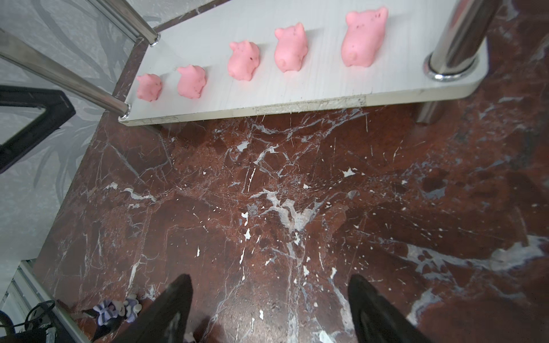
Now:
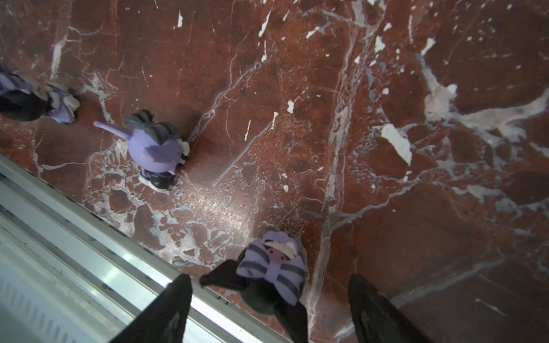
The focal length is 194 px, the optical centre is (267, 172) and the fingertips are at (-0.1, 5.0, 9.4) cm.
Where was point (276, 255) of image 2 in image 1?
out of view
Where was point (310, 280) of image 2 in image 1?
out of view
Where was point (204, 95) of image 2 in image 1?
[211, 303]
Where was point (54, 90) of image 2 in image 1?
[129, 303]
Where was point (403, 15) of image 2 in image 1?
[315, 252]
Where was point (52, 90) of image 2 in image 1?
[128, 303]
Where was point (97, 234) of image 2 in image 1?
out of view
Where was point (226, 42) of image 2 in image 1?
[222, 267]
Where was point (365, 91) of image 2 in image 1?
[304, 304]
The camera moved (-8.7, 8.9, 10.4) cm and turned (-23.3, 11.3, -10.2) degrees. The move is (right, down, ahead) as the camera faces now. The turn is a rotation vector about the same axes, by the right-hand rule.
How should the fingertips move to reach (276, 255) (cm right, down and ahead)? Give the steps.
Match in image 1: out of view, so can't triangulate
Depth by eye: about 11.5 cm
Right of the camera: about 0.6 cm
Down from the camera: about 4.6 cm
Offset = (right, down, depth) - fingertips = (0.6, 4.6, 11.5) - (-0.1, 5.0, 9.4) = (0.7, -0.4, 2.1) cm
Between the fingers? no
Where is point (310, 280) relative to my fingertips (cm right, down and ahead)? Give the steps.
Match in image 1: out of view, so can't triangulate
Depth by eye: about 13.8 cm
Right of the camera: about 3.1 cm
Down from the camera: about 7.2 cm
Offset = (right, down, depth) - fingertips = (3.1, 7.2, 13.8) - (-0.1, 5.0, 9.4) = (3.2, 2.2, 4.4) cm
Between the fingers? no
